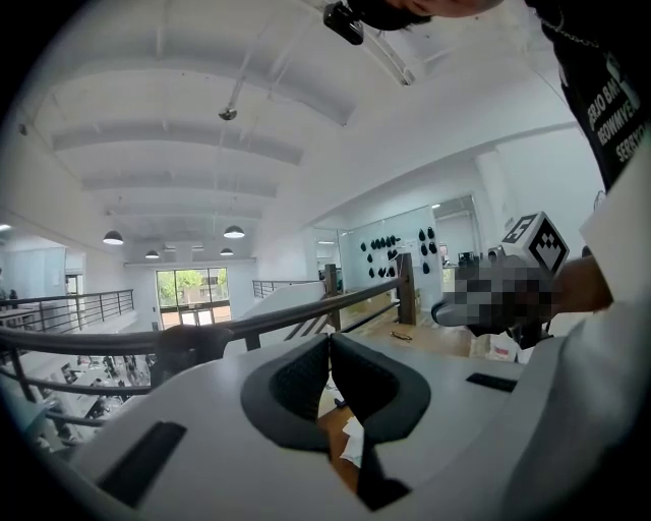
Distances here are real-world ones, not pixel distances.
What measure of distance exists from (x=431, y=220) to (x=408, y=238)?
2.207 ft

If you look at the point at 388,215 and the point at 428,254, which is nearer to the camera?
the point at 428,254

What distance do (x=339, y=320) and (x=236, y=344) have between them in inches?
66.80

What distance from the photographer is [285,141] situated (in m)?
2.57

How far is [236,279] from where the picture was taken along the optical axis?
522.8 cm

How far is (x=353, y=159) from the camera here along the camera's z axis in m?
2.04

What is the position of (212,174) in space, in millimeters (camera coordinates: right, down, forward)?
(-2769, -2062, 2911)

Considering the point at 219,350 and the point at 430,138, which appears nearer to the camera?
the point at 219,350

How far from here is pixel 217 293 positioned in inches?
198.66

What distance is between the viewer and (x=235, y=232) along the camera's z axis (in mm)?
3333

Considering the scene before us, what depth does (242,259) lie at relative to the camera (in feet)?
17.48

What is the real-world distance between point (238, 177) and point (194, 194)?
143.2 centimetres

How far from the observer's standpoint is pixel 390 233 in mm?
3705

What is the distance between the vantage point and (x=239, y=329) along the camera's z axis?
54.4cm

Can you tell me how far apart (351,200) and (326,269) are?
48.15 inches

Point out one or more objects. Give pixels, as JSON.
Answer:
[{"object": "pack", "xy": [352, 444]}]

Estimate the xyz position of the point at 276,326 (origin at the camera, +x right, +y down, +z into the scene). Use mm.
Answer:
(-232, 303, 649)

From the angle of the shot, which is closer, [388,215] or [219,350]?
[219,350]
